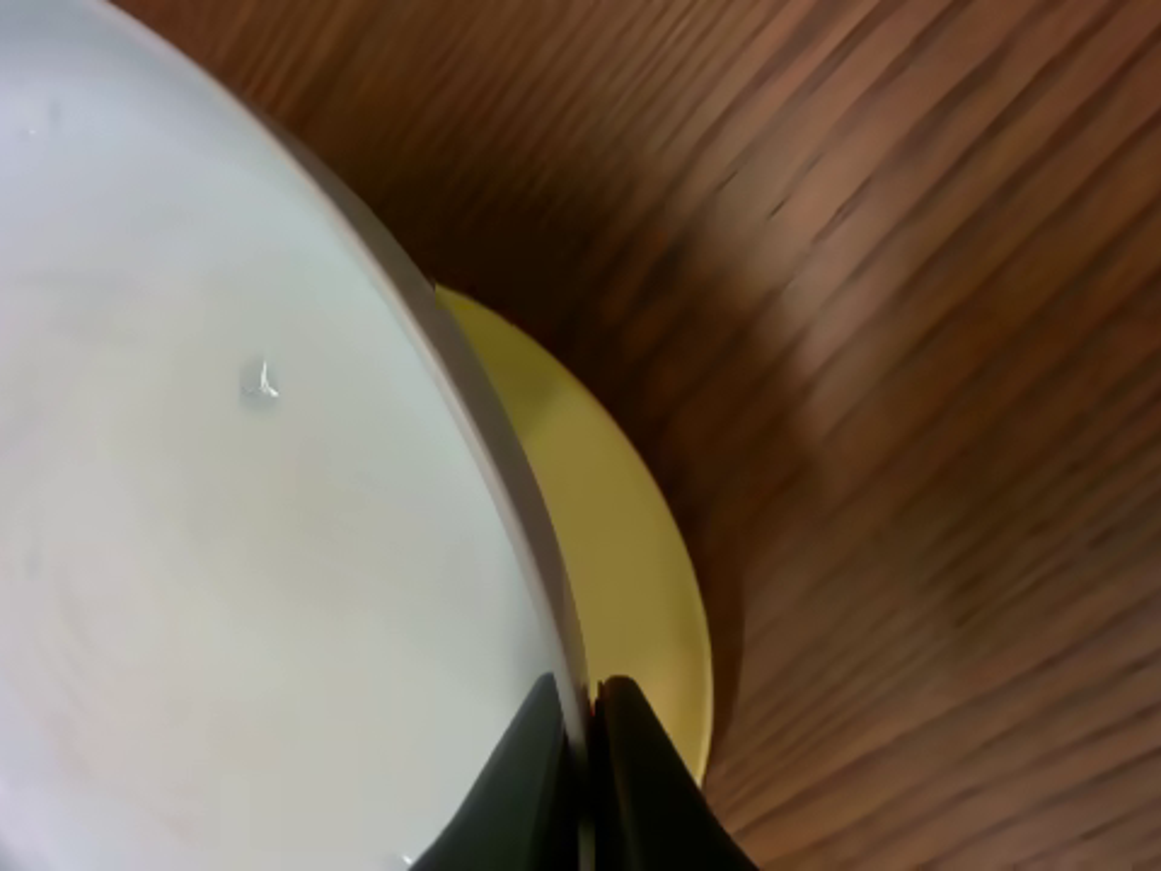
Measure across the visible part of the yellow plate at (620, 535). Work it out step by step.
True size ≈ 10.8 cm
Edge pixels: (530, 339), (700, 774)
Apparent size = √((700 − 530)² + (774 − 339)²) = 467 px
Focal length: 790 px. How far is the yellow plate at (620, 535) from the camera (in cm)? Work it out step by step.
Depth = focal length × true size / apparent size = 790 × 10.8 / 467 = 18.3 cm
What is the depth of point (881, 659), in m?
0.172
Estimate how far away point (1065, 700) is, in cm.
16.0
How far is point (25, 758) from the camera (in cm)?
14.3
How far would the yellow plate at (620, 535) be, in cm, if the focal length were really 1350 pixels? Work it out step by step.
Depth = focal length × true size / apparent size = 1350 × 10.8 / 467 = 31.2 cm
